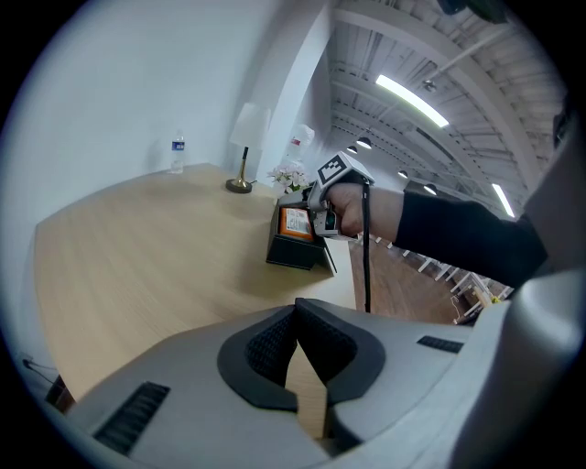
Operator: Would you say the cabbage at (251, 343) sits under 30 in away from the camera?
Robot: I can't tell, because I don't see any cabbage.
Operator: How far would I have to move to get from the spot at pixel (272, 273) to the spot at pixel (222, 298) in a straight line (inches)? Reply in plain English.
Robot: roughly 4.9 in
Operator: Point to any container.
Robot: (294, 255)
